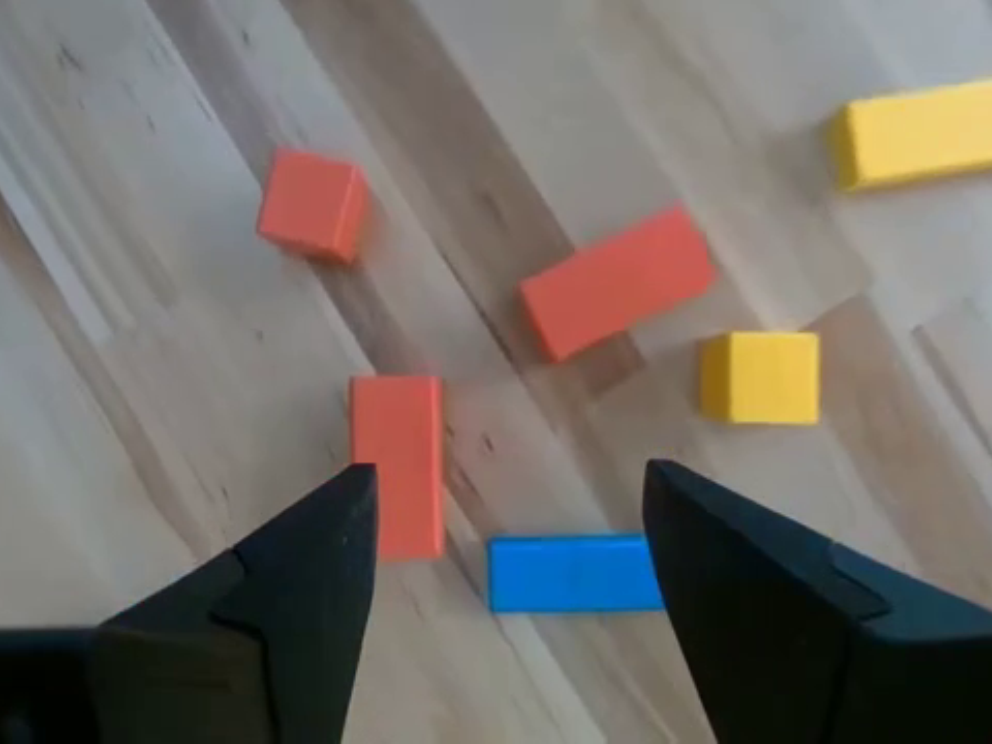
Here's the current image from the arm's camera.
> In a mirrored copy of this image, which would be further left, the red-orange block seen at (397, 466) or the blue block seen at (577, 575)?
the blue block
> Which side of the yellow bar do I put my fingers on to slide it closer to the gripper, right or left, in the camera view?
right
> Want the yellow bar farther from the image centre? Push it from which side, right or left?
left
> From the camera's viewpoint, would 'go right of the blue block seen at (577, 575)' be a good hint for finding the red-orange block seen at (397, 466)?
no
> Which border of the frame, right or left, lies furthest from the yellow cube seen at (759, 377)?
left
> Would a small leftward shift of the gripper, as seen by the wrist camera, take it toward or away from the yellow cube seen at (759, 377)?
away from
